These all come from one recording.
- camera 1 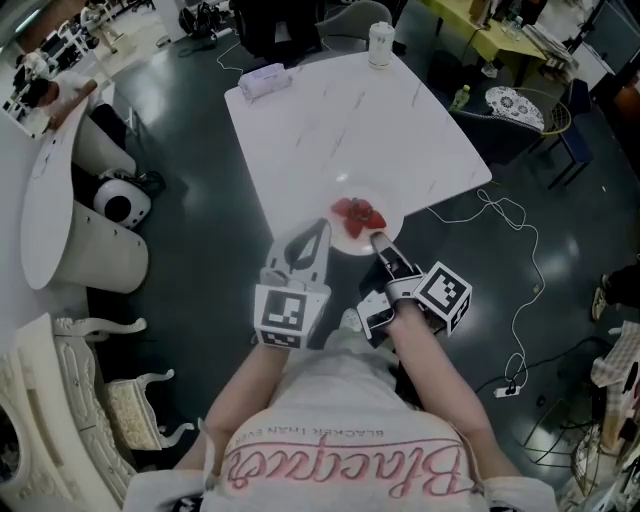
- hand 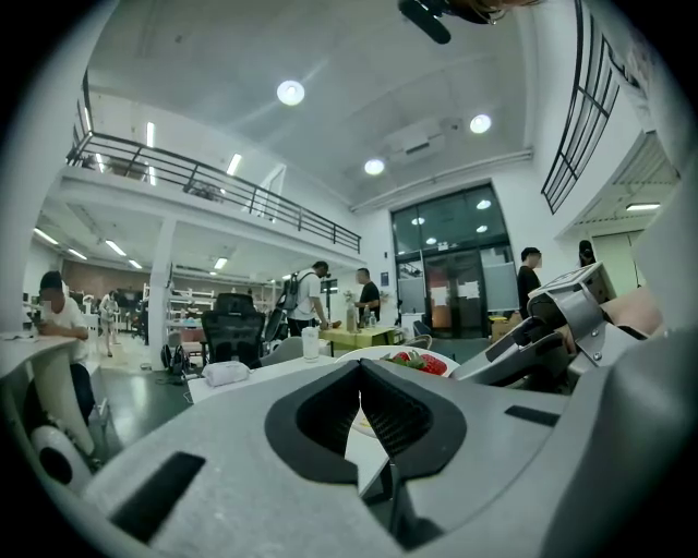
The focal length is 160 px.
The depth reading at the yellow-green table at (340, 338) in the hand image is 6.2 feet.
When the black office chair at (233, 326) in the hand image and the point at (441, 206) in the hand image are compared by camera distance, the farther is the point at (441, 206) in the hand image.
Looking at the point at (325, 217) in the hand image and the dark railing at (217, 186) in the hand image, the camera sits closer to the dark railing at (217, 186) in the hand image.
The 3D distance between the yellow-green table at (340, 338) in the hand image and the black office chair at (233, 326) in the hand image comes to 3.8 feet.
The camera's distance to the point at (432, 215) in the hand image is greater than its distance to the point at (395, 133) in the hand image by 5.3 feet.
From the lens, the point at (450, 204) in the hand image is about 15.3 feet away.
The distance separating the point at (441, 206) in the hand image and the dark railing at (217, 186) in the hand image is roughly 20.0 feet.
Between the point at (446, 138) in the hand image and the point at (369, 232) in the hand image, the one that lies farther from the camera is the point at (369, 232) in the hand image.
